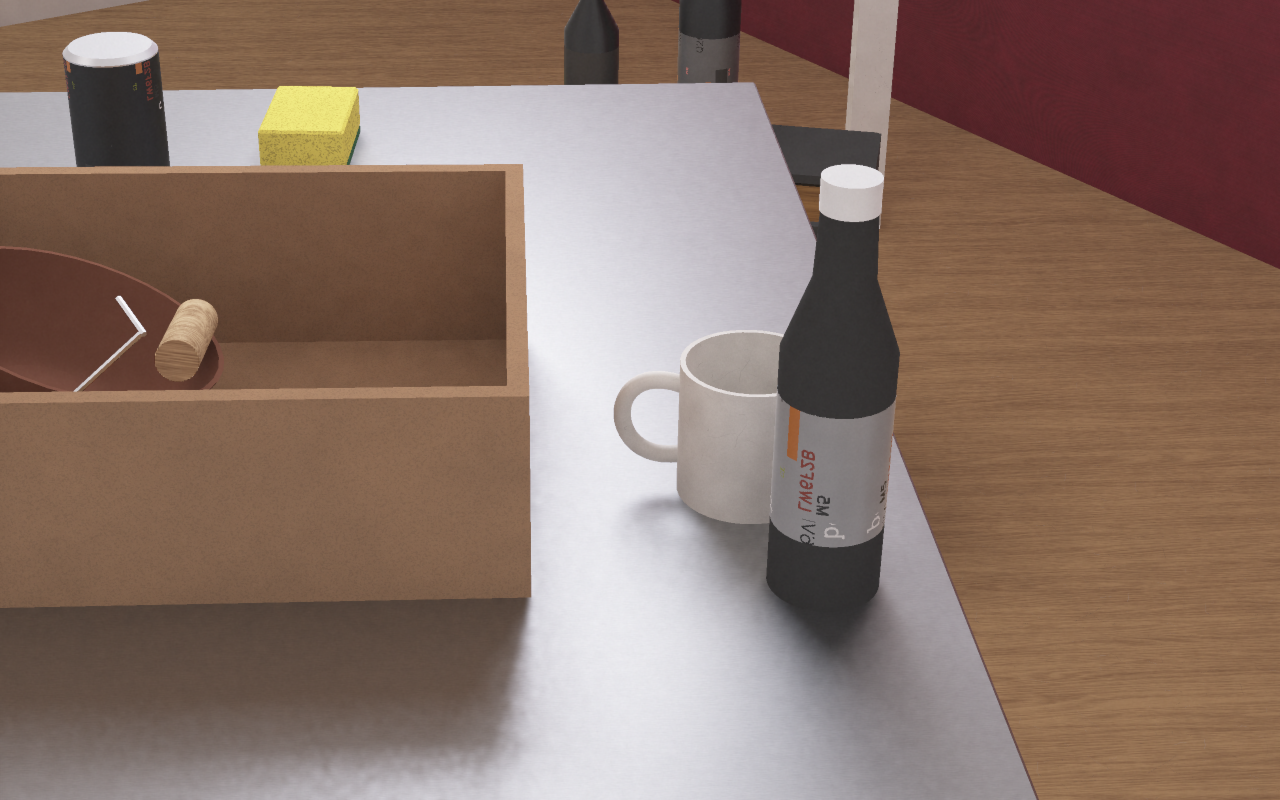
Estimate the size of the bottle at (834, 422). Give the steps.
True span ~ 23.6 cm
Endpoints: (823, 611), (851, 164)
Span in pixels = sqrt((851 - 823)**2 + (611 - 164)**2) = 448 px
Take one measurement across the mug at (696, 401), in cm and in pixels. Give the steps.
True span ~ 9.5 cm
Endpoints: (688, 505), (701, 338)
Span in pixels = sqrt((701 - 688)**2 + (505 - 338)**2) = 168 px
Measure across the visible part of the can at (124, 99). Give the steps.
True span ~ 6.4 cm
Endpoints: (69, 105), (162, 96)
Span in pixels = sqrt((162 - 69)**2 + (105 - 96)**2) = 93 px
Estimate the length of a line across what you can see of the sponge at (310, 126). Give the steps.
True span ~ 8.0 cm
Endpoints: (260, 126), (359, 126)
Span in pixels = 359 - 260 = 99 px
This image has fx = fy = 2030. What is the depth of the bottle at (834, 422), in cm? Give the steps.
Depth = focal length * true span / span in pixels = 2030 * 23.6 / 448 = 106.9 cm
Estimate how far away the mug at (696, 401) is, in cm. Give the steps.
Depth = focal length * true span / span in pixels = 2030 * 9.5 / 168 = 114.8 cm
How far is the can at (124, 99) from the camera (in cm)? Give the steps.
Depth = focal length * true span / span in pixels = 2030 * 6.4 / 93 = 139.7 cm
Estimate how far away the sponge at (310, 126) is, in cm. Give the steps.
Depth = focal length * true span / span in pixels = 2030 * 8.0 / 99 = 164.0 cm
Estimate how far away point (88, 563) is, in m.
1.032
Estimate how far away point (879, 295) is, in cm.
99.0
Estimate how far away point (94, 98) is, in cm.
142.2
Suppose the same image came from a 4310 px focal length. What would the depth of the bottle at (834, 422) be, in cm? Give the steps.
Depth = focal length * true span / span in pixels = 4310 * 23.6 / 448 = 227.0 cm
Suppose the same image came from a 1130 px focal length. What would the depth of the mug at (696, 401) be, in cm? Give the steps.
Depth = focal length * true span / span in pixels = 1130 * 9.5 / 168 = 63.9 cm
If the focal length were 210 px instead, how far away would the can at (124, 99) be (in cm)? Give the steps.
Depth = focal length * true span / span in pixels = 210 * 6.4 / 93 = 14.5 cm
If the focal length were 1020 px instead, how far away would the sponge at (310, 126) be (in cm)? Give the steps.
Depth = focal length * true span / span in pixels = 1020 * 8.0 / 99 = 82.4 cm
